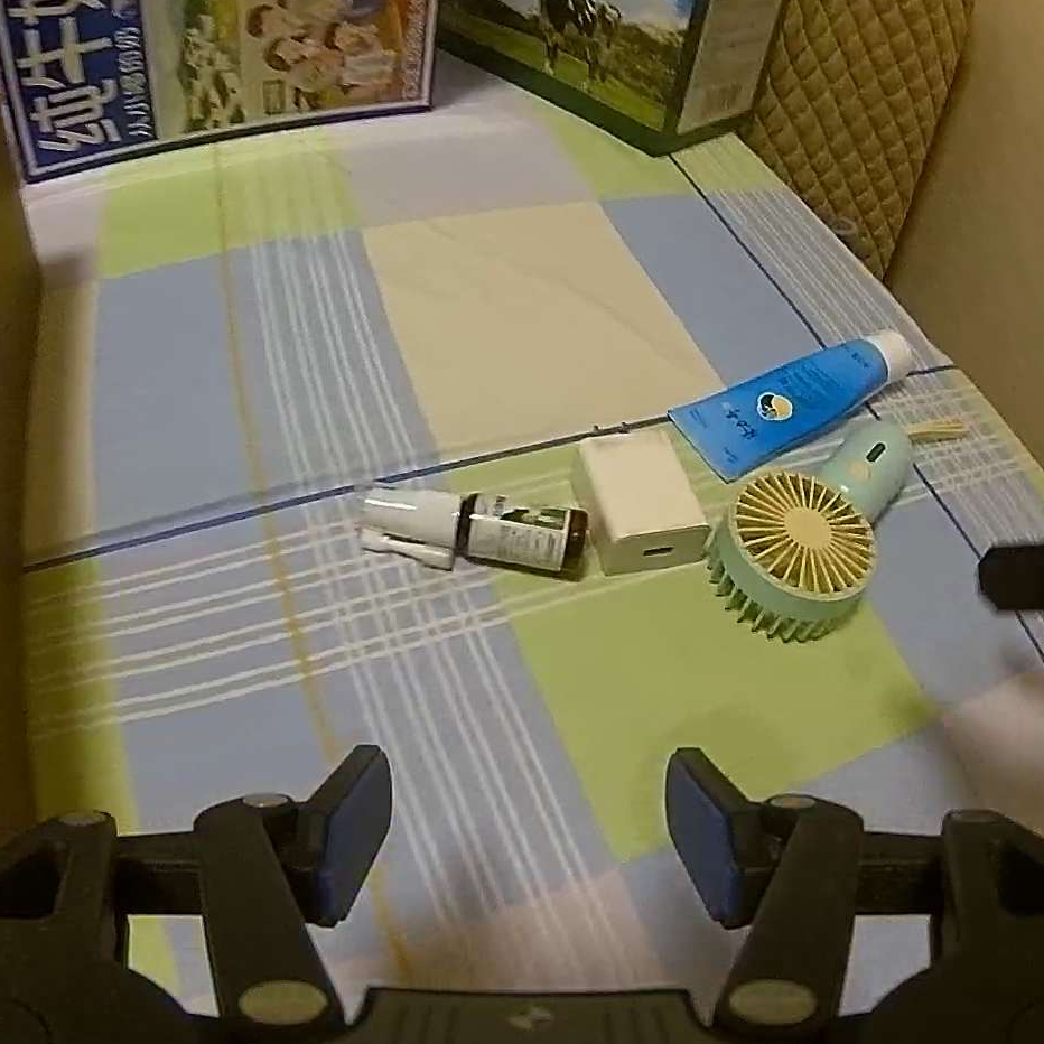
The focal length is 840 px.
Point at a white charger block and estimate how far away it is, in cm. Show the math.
Location: (646, 510)
Endpoints: (614, 435), (662, 568)
Apparent size = √((662 − 614)² + (568 − 435)²) = 141 px
Physical size ≈ 5.7 cm
Depth = focal length × physical size ÷ apparent size = 840 × 5.7 ÷ 141 = 34.0 cm
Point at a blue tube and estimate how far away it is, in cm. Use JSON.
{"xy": [784, 398], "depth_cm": 38.8}
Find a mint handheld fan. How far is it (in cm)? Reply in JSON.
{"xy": [805, 531], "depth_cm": 30.6}
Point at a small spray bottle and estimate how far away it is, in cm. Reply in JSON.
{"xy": [478, 531], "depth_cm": 30.7}
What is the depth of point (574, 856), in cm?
26.1
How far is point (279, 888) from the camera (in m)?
0.079
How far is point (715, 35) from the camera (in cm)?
44.7
